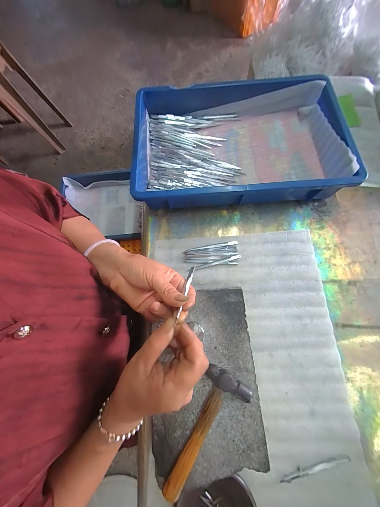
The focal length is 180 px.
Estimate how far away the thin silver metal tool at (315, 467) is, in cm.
25.8
